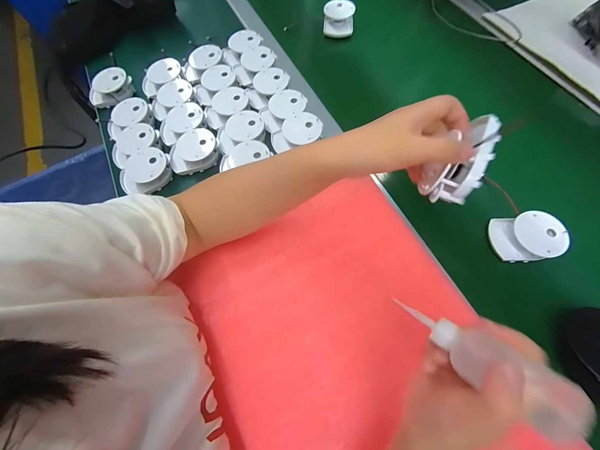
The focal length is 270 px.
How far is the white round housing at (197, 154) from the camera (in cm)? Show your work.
Edges: (169, 153), (218, 153)
True size: about 8.0 cm
Size in the image = 218 - 169 = 49 px
Distance = focal length * true size / size in the image = 270 * 8.0 / 49 = 44.1 cm
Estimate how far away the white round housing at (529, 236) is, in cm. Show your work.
Edges: (490, 243), (567, 230)
True size: about 10.6 cm
Size in the image = sqrt((567 - 490)^2 + (243 - 230)^2) = 78 px
Distance = focal length * true size / size in the image = 270 * 10.6 / 78 = 36.7 cm
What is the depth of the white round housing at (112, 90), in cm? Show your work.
Edges: (89, 98), (131, 77)
True size: about 9.0 cm
Size in the image = sqrt((131 - 89)^2 + (98 - 77)^2) = 47 px
Distance = focal length * true size / size in the image = 270 * 9.0 / 47 = 51.7 cm
